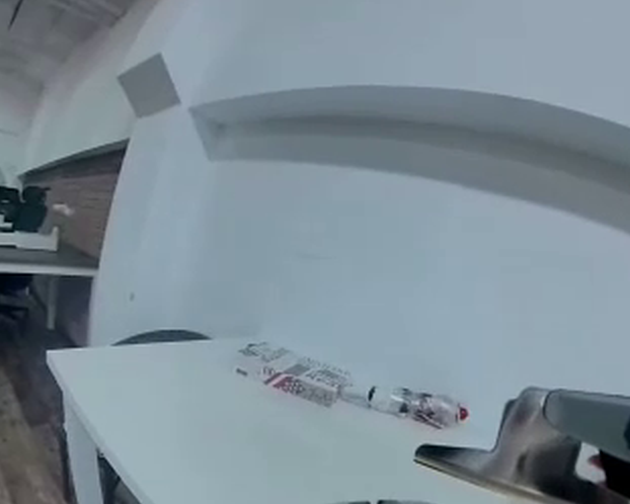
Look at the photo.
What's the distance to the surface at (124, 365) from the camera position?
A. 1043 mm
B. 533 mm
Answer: B
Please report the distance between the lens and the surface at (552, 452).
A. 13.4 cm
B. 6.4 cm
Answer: A
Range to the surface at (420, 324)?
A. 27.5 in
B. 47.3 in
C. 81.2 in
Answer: A
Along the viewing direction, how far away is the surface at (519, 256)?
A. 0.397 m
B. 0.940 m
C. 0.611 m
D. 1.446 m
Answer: C
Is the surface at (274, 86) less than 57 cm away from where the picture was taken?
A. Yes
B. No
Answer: B
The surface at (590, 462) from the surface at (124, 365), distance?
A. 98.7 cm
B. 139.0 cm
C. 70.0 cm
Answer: C
